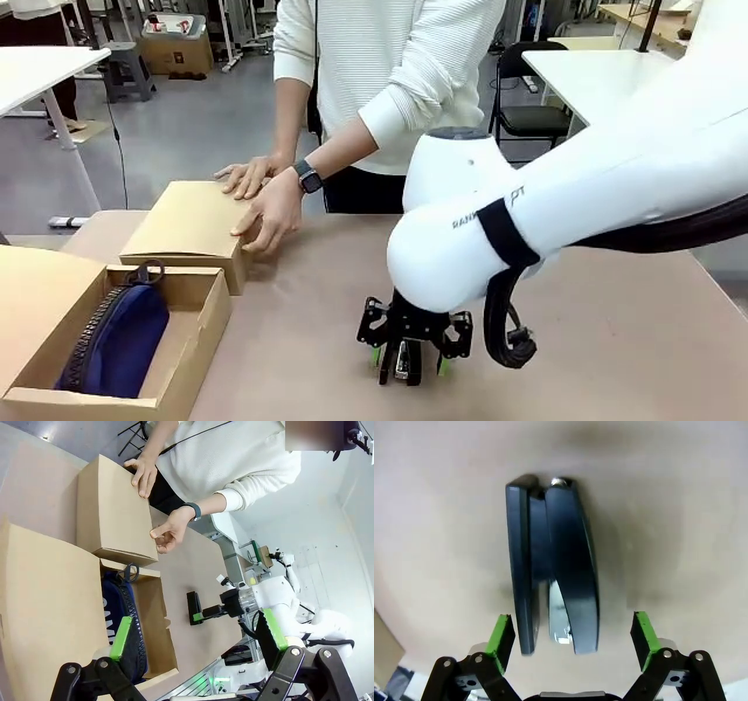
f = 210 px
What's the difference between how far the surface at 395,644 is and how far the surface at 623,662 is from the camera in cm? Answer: About 5.7 centimeters.
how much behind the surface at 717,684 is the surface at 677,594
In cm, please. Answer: About 7.4 centimeters.
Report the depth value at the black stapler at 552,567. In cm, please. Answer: About 10.7 centimeters.
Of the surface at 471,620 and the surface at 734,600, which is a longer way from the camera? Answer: The surface at 471,620.
